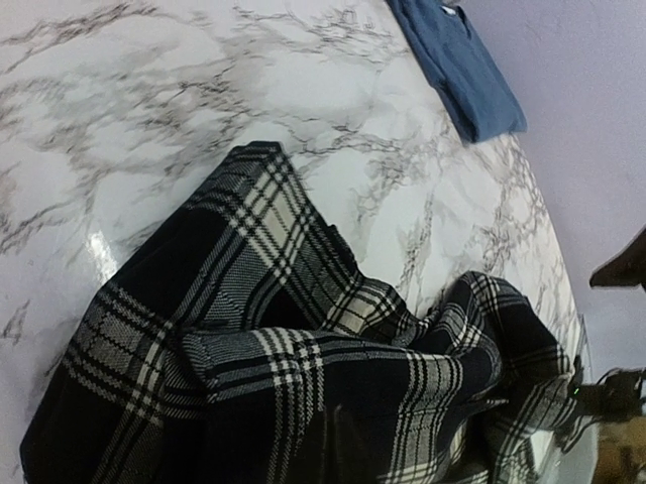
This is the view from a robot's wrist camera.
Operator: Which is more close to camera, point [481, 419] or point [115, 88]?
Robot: point [115, 88]
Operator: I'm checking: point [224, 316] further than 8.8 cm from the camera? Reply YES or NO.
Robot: YES
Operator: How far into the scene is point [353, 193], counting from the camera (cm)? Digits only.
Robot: 23.0
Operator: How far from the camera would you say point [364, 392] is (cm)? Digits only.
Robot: 13.1
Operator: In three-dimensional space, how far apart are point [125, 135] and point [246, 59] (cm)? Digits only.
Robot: 10.0
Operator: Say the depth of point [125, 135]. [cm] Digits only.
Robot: 14.4
